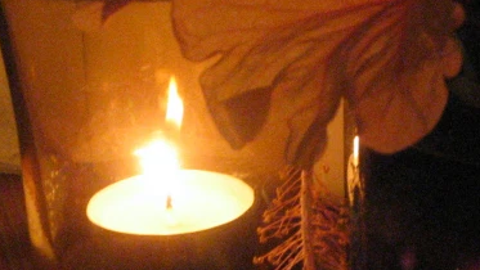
Operator: How far from the camera would you say the glass votive holder near 103,134 is?
A. 367 mm
B. 558 mm
Robot: A
Operator: How long is it, the white tealight candle near 170,203?
A. 62 mm
B. 24 mm
C. 100 mm
D. 38 mm
Robot: D
Operator: Give the 3D distance separating the hibiscus stamen near 305,246 and the glass votive holder near 103,134.
A. 72 mm
B. 115 mm
C. 184 mm
Robot: A
Operator: In this picture, how far from the camera is the hibiscus stamen near 305,246?
A. 470 mm
B. 317 mm
Robot: B
